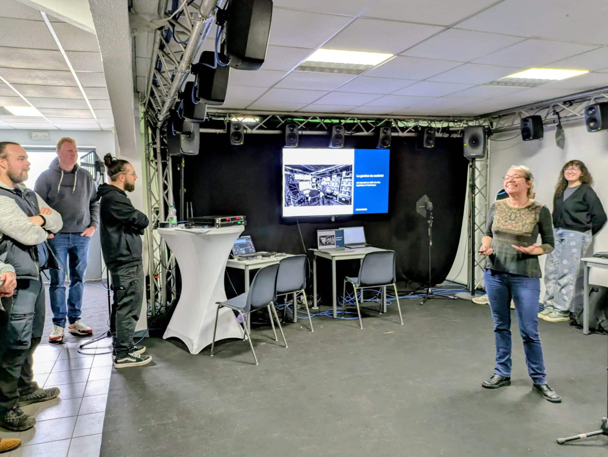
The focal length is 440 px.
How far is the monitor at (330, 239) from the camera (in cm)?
554.9
